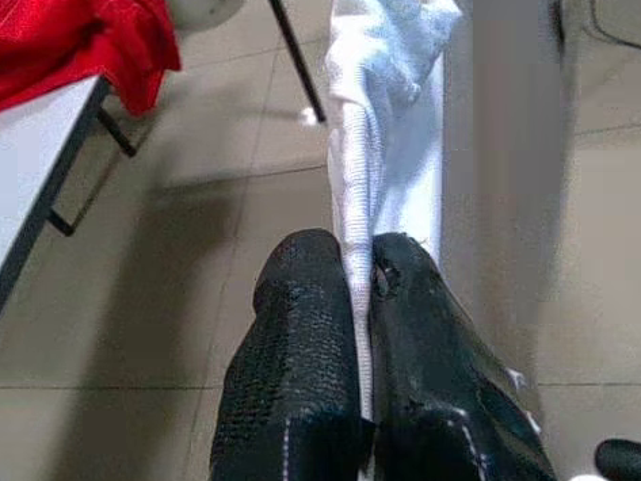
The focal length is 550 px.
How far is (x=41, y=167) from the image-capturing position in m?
0.427

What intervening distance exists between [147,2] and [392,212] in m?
0.526

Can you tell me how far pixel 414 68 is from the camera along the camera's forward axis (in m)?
0.107

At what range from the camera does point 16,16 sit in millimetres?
480

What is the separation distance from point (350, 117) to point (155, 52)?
0.536 m

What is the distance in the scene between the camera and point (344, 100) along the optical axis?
0.085m

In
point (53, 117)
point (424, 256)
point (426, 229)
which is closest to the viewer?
point (424, 256)

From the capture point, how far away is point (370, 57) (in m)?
0.091

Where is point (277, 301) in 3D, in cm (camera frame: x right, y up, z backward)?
(-0.6, -0.8, -7.2)

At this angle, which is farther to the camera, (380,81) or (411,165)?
(411,165)

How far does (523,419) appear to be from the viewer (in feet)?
0.214

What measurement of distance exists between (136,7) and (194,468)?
2.642ft

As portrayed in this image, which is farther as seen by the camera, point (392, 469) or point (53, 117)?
point (53, 117)

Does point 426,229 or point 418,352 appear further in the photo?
point 426,229

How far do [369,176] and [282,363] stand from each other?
3.2cm

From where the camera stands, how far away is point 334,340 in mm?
65

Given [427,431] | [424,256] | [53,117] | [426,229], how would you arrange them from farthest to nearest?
[53,117] > [426,229] > [424,256] > [427,431]

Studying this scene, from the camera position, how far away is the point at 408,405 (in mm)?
59

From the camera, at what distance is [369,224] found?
0.259ft

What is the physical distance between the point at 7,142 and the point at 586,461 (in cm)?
87.4

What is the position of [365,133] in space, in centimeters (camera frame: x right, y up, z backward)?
(0.7, 1.6, -8.3)

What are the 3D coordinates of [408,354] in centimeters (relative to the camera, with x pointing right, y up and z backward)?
(1.0, -1.3, -6.3)
